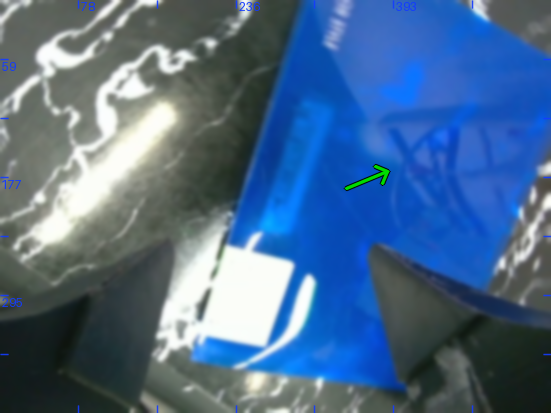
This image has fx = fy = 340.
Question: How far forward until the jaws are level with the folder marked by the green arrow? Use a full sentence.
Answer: The forward distance from the fingertips along the tool axis to the folder marked by the green arrow is 11.6 centimetres.

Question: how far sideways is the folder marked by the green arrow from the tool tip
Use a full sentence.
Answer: Compared with the fingertips, the folder marked by the green arrow sits off to the side by 9.0 centimetres to the right.

